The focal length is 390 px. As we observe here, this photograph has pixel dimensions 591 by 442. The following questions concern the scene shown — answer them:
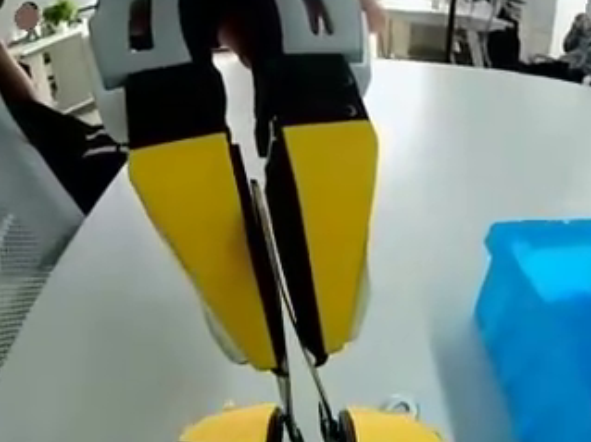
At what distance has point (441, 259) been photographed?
223 mm

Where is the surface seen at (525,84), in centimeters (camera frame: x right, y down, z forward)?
(40.8, -25.0, 58.4)

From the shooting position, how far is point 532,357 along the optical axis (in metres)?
0.125

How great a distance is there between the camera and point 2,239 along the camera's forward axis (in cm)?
21.4

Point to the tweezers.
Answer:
(323, 398)

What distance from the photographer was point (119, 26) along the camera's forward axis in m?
0.088

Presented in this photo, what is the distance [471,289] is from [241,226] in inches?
6.57

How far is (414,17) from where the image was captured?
6.121ft

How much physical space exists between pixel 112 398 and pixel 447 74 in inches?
25.69

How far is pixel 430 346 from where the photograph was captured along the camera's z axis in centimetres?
17.2

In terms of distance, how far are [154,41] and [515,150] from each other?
1.222ft

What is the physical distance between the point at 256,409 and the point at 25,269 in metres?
0.218

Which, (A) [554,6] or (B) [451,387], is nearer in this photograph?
(B) [451,387]

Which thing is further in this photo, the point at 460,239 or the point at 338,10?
the point at 460,239

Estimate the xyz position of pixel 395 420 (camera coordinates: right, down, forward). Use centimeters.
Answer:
(2.7, 5.4, 9.4)

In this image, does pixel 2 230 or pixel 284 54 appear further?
pixel 2 230

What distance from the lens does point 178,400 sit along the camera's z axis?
15.3 centimetres

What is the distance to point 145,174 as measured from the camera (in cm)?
8.1
